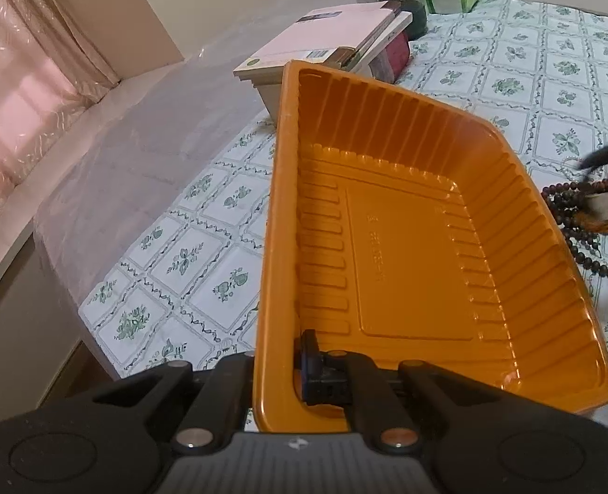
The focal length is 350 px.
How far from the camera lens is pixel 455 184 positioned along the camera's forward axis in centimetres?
30.8

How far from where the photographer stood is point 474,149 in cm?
28.8

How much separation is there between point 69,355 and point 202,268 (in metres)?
1.095

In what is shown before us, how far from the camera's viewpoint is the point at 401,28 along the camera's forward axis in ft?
1.437

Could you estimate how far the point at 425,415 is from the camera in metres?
0.073

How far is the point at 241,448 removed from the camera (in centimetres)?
5.5

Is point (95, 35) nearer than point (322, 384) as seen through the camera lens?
No

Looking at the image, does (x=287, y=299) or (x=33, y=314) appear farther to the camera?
(x=33, y=314)

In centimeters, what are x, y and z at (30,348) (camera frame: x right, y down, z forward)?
(-96.7, 35.6, 91.4)

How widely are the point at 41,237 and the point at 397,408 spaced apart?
87.6cm

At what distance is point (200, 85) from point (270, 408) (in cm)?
84.6

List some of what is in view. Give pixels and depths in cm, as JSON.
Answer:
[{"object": "empty orange plastic tray", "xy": [401, 256], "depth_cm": 23.5}]

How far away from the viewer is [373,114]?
0.275 metres

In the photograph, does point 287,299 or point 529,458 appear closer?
point 529,458

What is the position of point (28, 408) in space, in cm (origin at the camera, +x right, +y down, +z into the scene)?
(-106.4, 62.2, 92.3)

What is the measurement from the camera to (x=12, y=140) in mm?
1197

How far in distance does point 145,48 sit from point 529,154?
141.9 centimetres

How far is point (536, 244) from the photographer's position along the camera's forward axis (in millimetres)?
212
